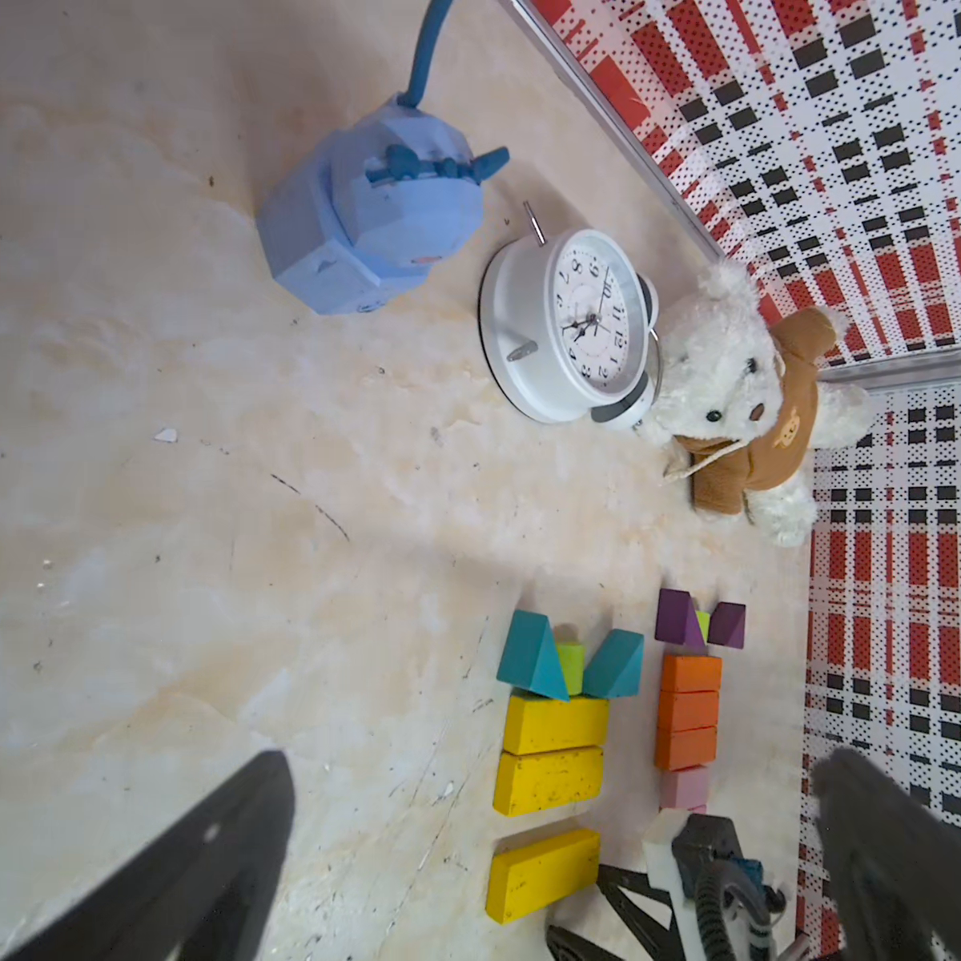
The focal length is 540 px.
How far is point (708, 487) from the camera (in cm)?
50.0
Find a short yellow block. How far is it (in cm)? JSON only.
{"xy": [542, 872], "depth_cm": 33.7}
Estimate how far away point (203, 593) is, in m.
0.22
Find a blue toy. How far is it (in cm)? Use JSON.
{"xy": [371, 211], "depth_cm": 19.2}
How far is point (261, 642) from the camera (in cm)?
23.4
